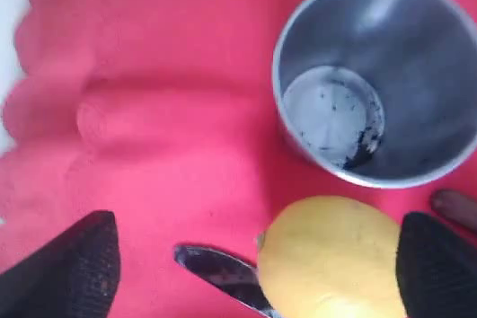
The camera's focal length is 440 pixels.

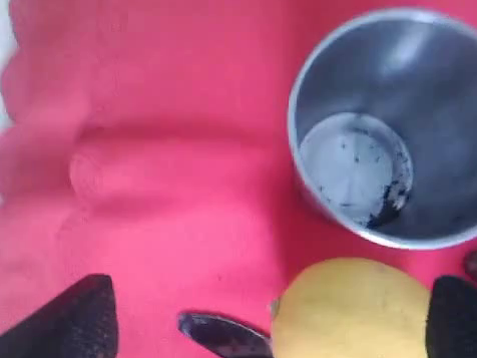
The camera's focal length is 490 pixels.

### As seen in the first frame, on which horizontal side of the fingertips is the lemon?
right

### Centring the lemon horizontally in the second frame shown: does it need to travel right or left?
left

